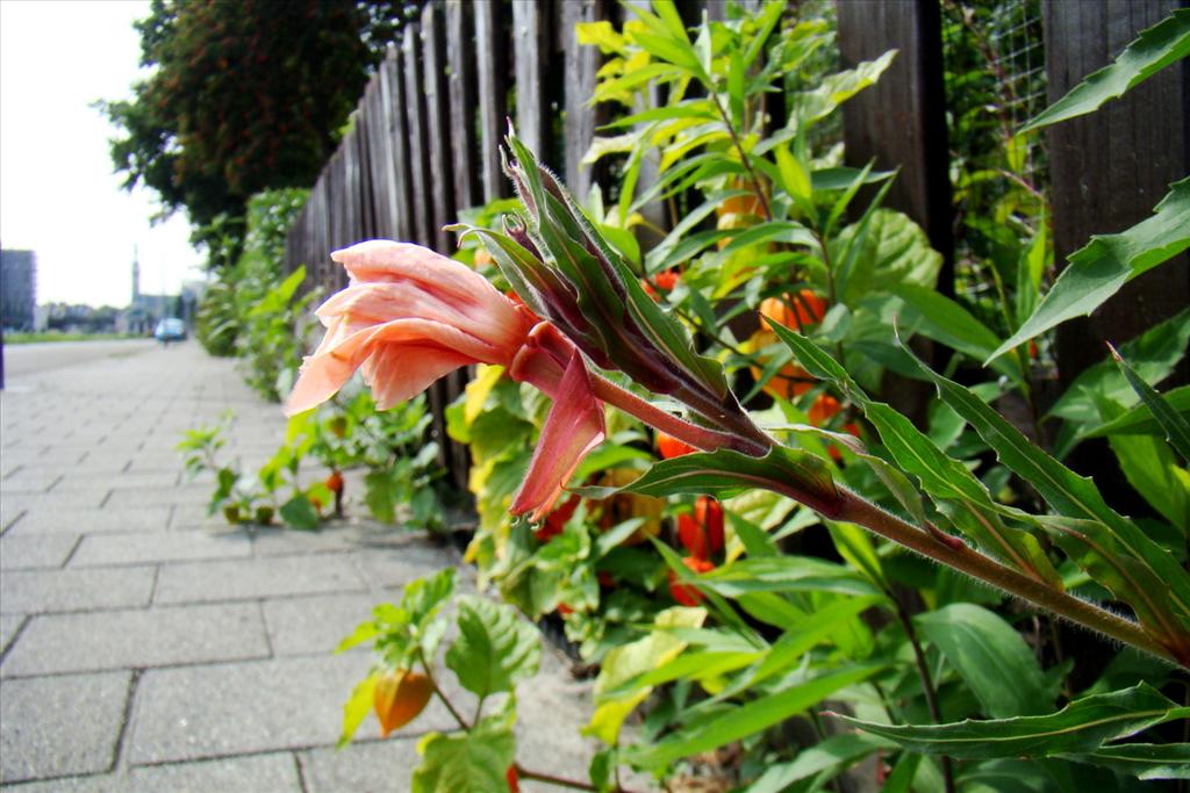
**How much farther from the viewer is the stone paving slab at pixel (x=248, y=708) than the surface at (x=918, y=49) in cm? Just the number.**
37.7

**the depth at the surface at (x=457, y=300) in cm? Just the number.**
50.5

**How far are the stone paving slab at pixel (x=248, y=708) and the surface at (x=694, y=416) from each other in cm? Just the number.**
96.2

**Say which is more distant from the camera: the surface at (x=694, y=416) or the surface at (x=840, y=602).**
surface at (x=840, y=602)

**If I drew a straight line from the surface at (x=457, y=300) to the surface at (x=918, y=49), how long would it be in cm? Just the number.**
59.1

